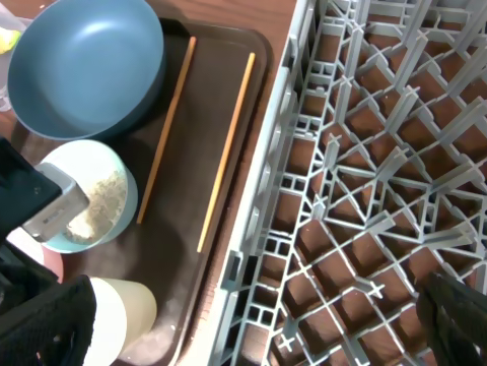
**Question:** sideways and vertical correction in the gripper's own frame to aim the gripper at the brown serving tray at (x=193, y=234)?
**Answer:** left: 2.6 inches; down: 5.1 inches

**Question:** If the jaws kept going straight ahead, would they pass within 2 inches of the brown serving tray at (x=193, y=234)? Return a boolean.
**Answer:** false

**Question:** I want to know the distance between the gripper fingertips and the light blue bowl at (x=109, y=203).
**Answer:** 12.4 inches

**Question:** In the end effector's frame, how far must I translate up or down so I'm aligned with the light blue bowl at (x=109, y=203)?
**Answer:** down: 4.1 inches

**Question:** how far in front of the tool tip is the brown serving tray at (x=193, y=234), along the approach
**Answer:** 9.1 inches

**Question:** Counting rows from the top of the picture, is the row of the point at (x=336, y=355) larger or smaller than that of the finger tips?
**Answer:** larger

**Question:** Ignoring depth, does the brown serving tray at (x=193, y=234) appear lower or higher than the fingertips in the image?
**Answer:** higher

